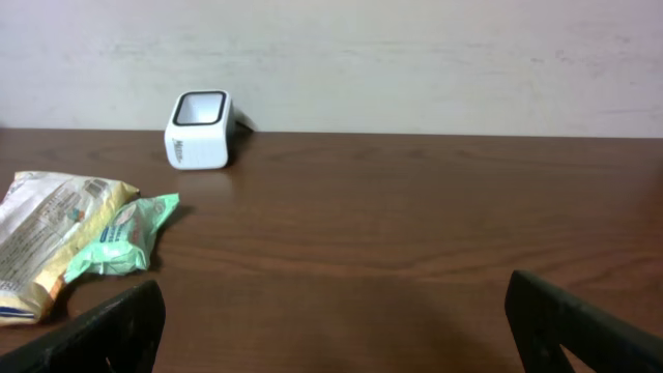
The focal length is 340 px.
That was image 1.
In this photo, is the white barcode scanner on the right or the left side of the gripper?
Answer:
Left
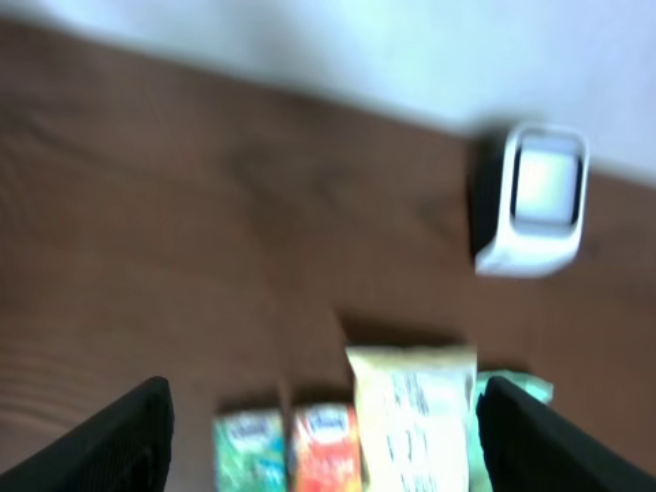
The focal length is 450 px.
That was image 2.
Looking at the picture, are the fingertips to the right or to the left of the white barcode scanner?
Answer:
Left
